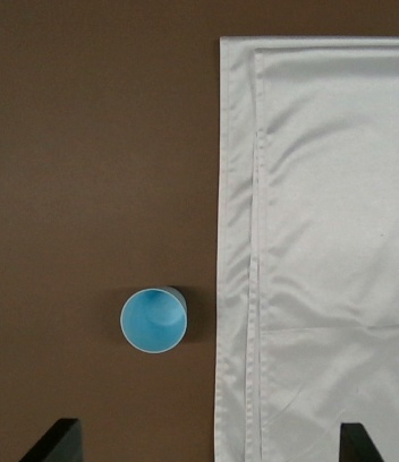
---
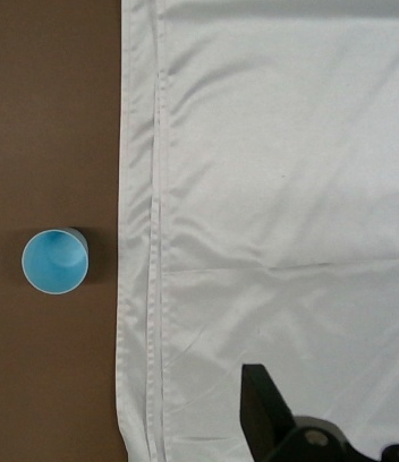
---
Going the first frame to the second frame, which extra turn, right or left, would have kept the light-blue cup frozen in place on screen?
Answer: left
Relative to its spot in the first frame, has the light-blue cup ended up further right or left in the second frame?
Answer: left
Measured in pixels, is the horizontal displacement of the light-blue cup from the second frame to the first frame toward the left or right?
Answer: right
